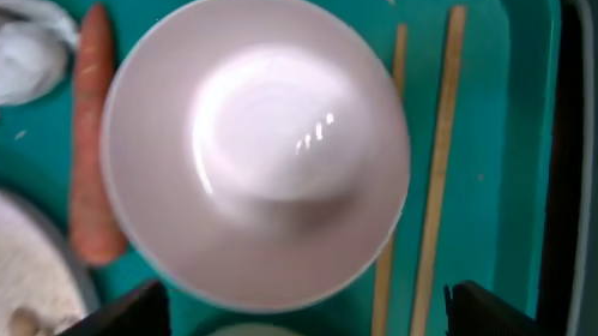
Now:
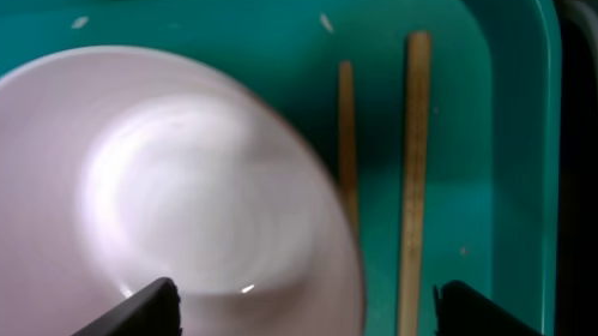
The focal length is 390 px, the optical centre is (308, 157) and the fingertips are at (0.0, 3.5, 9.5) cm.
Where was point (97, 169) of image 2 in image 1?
[204, 97]
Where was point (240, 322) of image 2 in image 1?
[294, 224]
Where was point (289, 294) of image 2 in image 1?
[338, 205]
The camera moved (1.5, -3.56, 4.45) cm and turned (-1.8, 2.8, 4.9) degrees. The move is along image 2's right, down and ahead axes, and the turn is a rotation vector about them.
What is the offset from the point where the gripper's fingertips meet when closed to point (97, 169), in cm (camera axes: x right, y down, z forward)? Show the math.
Same point in image 1: (204, 97)
Lens distortion: small
With the camera's turn undone = (204, 97) rotated by (1.8, -2.8, -4.9) degrees = (177, 94)
Parallax in x = 177 - 97 = 80 px
Pixels from centre = 177 - 308 = -131 px
Depth = (focal length * move right - pixels from centre * move ahead) / parallax = (390 * 1.5 - (-131) * 4.45) / 80 = (585 - (-582.95)) / 80 = 1167.95 / 80 = 14.6 cm
Right of the camera = (x - centre x) * depth / focal length = (97 - 308) * 14.6 / 390 = -7.9 cm
Down from the camera = (y - centre y) * depth / focal length = (169 - 157) * 14.6 / 390 = 0.4 cm
From the fingertips = (right, down, depth) - fingertips = (-7.9, 0.4, 14.6) - (0.0, 3.5, 9.5) = (-7.9, -3.1, 5.1) cm
Would closing now pinch that exact spot? no
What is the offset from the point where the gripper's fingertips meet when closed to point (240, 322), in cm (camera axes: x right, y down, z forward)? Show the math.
Same point in image 1: (294, 224)
Lens distortion: small
With the camera's turn undone = (294, 224) rotated by (1.8, -2.8, -4.9) degrees = (280, 213)
Parallax in y = 213 - 322 = -109 px
Pixels from centre = 213 - 157 = 56 px
Depth = (focal length * move down - pixels from centre * move ahead) / parallax = (390 * (-3.56) - 56 * 4.45) / (-109) = (-1388.4 - 249.2) / (-109) = -1637.6 / (-109) = 15.0 cm
Right of the camera = (x - centre x) * depth / focal length = (240 - 308) * 15.0 / 390 = -2.6 cm
Down from the camera = (y - centre y) * depth / focal length = (322 - 157) * 15.0 / 390 = 6.3 cm
From the fingertips = (right, down, depth) - fingertips = (-2.6, 6.3, 15.0) - (0.0, 3.5, 9.5) = (-2.6, 2.8, 5.5) cm
Would closing now pinch that exact spot? no
